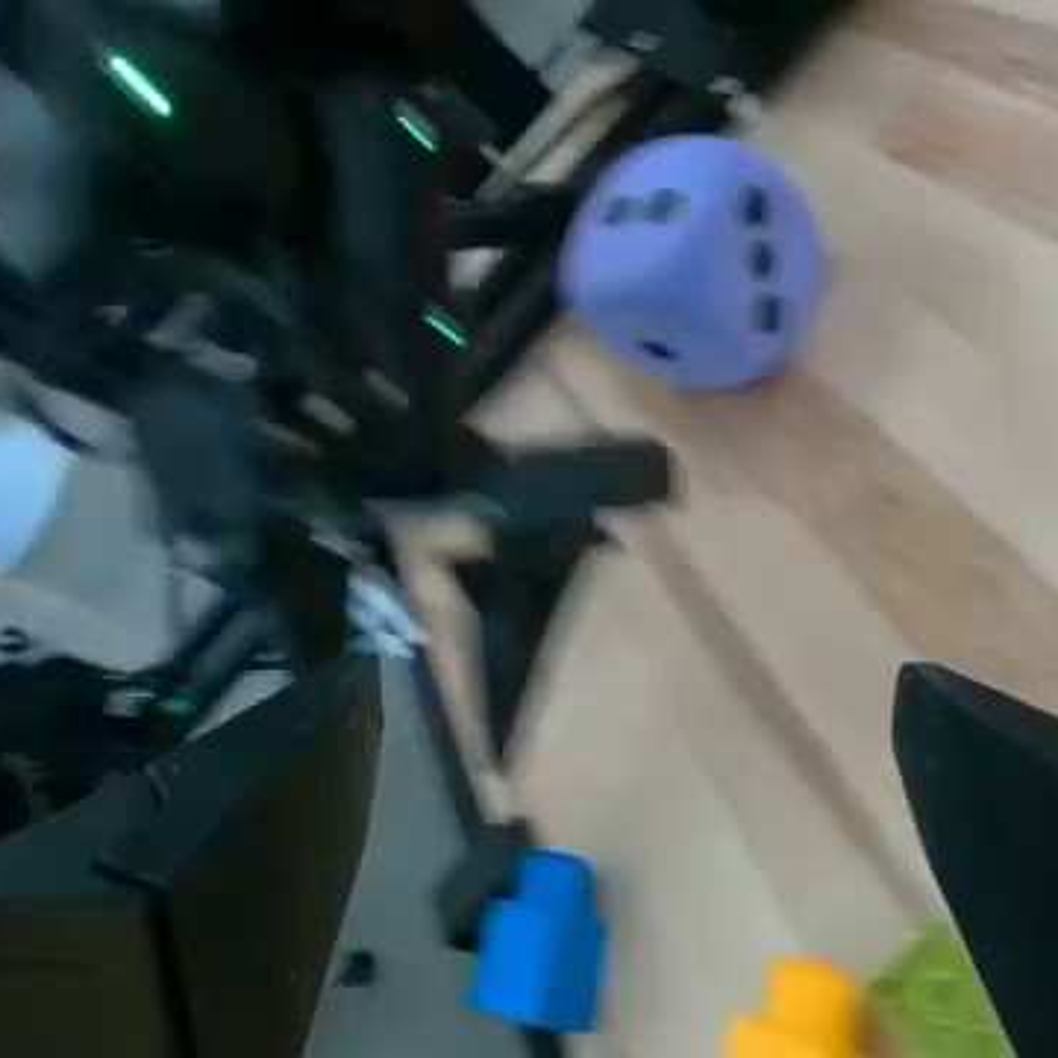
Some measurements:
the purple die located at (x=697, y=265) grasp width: 10.6 cm
